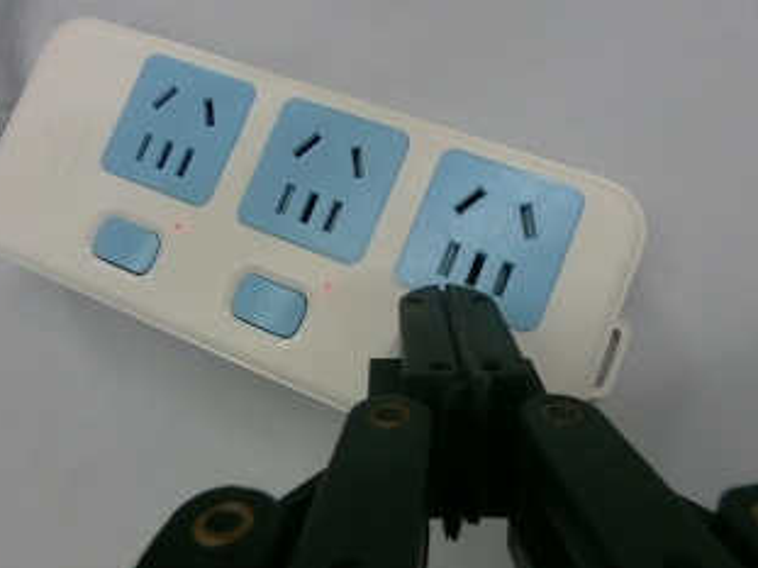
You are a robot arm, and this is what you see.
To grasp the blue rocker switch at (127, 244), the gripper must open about 0.5 inches.
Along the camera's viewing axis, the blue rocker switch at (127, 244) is 5.3 inches out.
